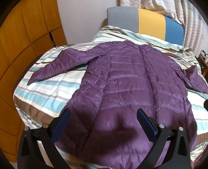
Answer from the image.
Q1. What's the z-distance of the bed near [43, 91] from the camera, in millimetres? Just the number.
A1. 283

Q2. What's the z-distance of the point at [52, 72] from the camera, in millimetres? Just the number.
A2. 322

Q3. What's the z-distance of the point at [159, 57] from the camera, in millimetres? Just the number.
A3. 344

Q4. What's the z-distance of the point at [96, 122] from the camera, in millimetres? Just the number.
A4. 173

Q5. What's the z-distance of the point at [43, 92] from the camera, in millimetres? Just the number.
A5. 276

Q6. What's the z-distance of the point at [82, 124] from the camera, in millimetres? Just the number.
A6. 167

